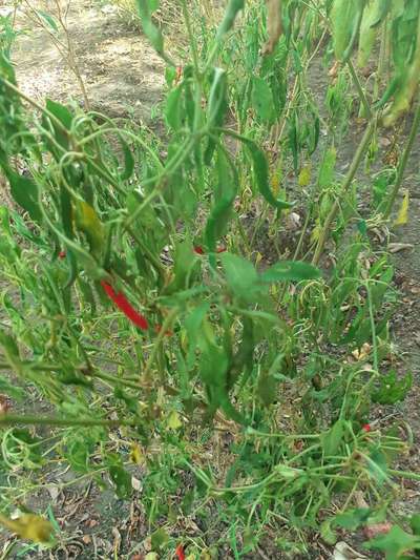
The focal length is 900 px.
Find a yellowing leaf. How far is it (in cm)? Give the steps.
Position in the image: (89, 225)
Edges: (78, 200), (100, 251)
Span in pixels = √((100 - 78)² + (251 - 200)²) = 56 px
True span ≈ 4.7 cm
Distance = focal length · true span / span in pixels = 900 · 4.7 / 56 = 75.5 cm
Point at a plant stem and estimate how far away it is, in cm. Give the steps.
Position in the image: (343, 189)
Edges: (312, 263), (374, 119)
Span in pixels = √((374 - 312)² + (263 - 119)²) = 157 px
True span ≈ 17.1 cm
Distance = focal length · true span / span in pixels = 900 · 17.1 / 157 = 98.0 cm
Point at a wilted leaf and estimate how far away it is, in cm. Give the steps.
Position in the image: (290, 271)
Edges: (259, 275), (318, 270)
Span in pixels = √((318 - 259)² + (275 - 270)²) = 59 px
True span ≈ 4.8 cm
Distance = focal length · true span / span in pixels = 900 · 4.8 / 59 = 73.2 cm
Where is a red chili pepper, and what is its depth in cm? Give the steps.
Position in the image: (125, 307)
Edges: (101, 281), (147, 328)
Span in pixels = √((147 - 101)² + (328 - 281)²) = 66 px
True span ≈ 6.4 cm
Distance = focal length · true span / span in pixels = 900 · 6.4 / 66 = 87.3 cm
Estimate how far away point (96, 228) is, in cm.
76.4
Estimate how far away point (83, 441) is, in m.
0.997
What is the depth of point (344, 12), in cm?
80.6
